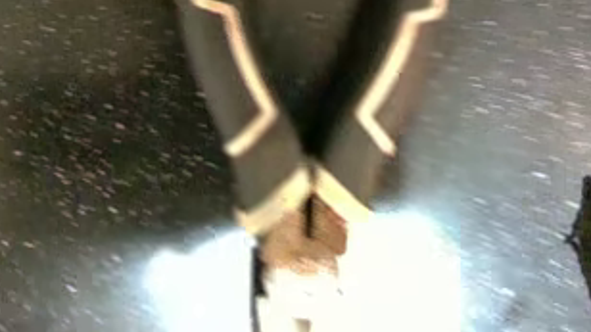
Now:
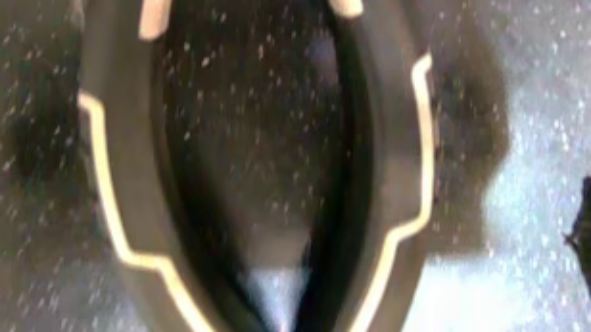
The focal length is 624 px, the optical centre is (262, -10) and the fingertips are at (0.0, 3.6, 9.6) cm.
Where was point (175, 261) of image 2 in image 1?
[238, 12]
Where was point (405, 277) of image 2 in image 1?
[417, 58]
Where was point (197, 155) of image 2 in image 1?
out of view
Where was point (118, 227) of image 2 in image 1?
out of view
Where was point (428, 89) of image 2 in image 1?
out of view
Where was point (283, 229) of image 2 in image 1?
[314, 36]
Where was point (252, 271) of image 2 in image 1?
[284, 71]
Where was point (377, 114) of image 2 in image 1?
out of view
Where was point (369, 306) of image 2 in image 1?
[387, 77]
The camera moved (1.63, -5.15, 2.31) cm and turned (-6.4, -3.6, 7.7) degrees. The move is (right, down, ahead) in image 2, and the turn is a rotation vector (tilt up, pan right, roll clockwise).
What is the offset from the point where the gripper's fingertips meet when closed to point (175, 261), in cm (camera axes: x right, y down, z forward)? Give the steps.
In image 1: (238, 12)
Lens distortion: small
Corrected for the turn = (238, 12) rotated by (6.4, 3.6, -7.7) degrees = (276, -57)
Shift in y = -57 - 261 = -318 px
Pixels from centre = -57 - (-10) = -47 px
Depth = (focal length * move down - pixels from centre * move ahead) / shift = (624 * (-5.15) - (-47) * 2.31) / (-318) = (-3213.6 - (-108.57)) / (-318) = -3105.03 / (-318) = 9.8 cm
Right of the camera = (x - centre x) * depth / focal length = (175 - 262) * 9.8 / 624 = -1.4 cm
Down from the camera = (y - centre y) * depth / focal length = (261 - (-10)) * 9.8 / 624 = 4.3 cm
From the fingertips = (right, down, depth) - fingertips = (-1.4, 4.3, 9.8) - (0.0, 3.6, 9.6) = (-1.4, 0.7, 0.2) cm
If I closed now, would that point be between the fingertips? yes
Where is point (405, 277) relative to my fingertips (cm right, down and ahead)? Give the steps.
In image 1: (417, 58)
Lens distortion: small
Corrected for the turn = (417, 58) rotated by (6.4, 3.6, -7.7) degrees = (462, -35)
Shift in y = -35 - 277 = -312 px
Pixels from centre = -35 - (-10) = -25 px
Depth = (focal length * move down - pixels from centre * move ahead) / shift = (624 * (-5.15) - (-25) * 2.31) / (-312) = (-3213.6 - (-57.75)) / (-312) = -3155.85 / (-312) = 10.1 cm
Right of the camera = (x - centre x) * depth / focal length = (405 - 262) * 10.1 / 624 = 2.3 cm
Down from the camera = (y - centre y) * depth / focal length = (277 - (-10)) * 10.1 / 624 = 4.6 cm
From the fingertips = (right, down, depth) - fingertips = (2.3, 4.6, 10.1) - (0.0, 3.6, 9.6) = (2.3, 1.0, 0.5) cm
If I closed now, would that point be between the fingertips? maybe
